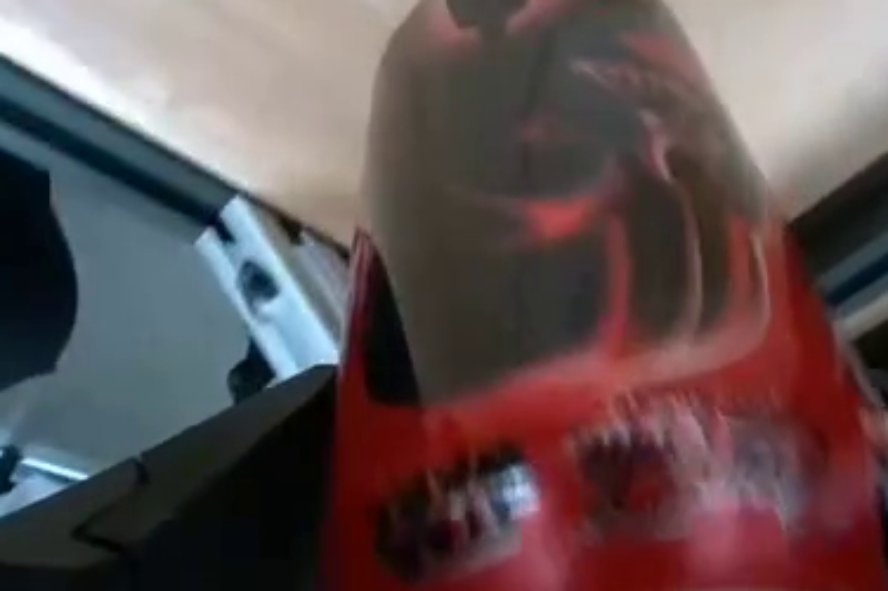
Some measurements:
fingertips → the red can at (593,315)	40 millimetres
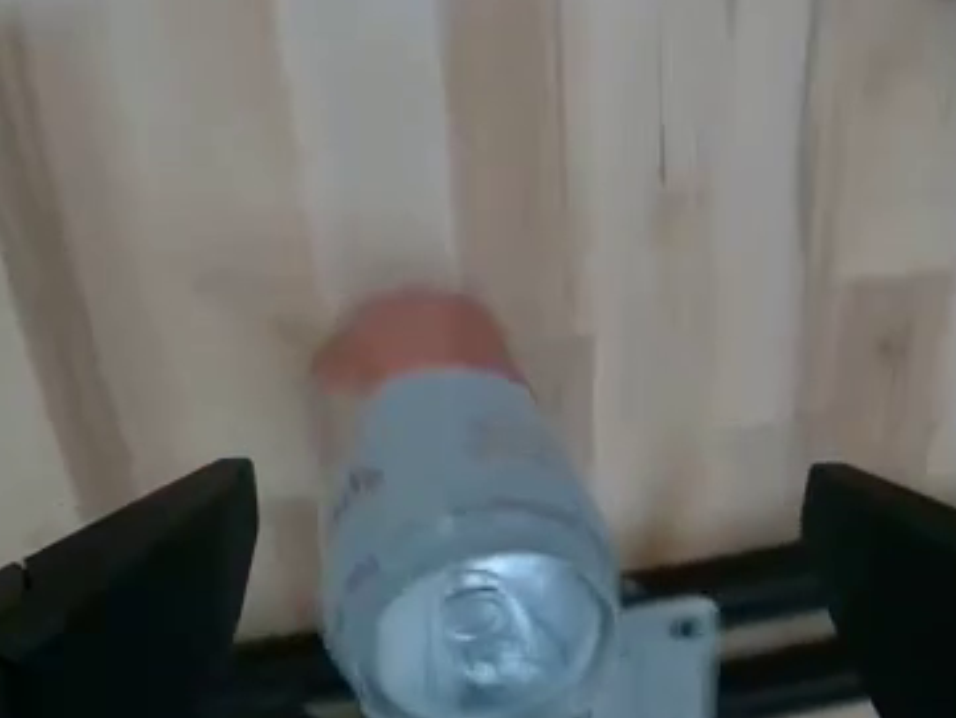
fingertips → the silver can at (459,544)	63 millimetres
